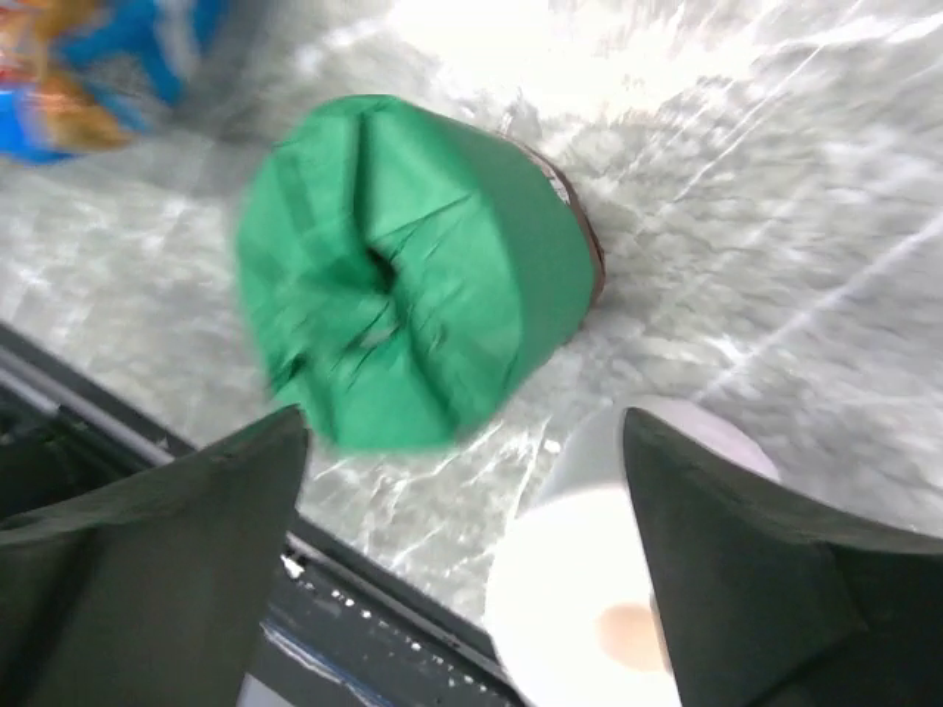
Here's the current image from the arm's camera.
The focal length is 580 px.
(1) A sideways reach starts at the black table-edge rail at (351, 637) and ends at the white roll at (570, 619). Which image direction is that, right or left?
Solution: right
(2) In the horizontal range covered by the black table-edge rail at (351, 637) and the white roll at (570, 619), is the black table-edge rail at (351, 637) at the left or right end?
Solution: left
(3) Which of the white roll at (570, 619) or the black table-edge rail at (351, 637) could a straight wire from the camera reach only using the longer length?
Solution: the black table-edge rail
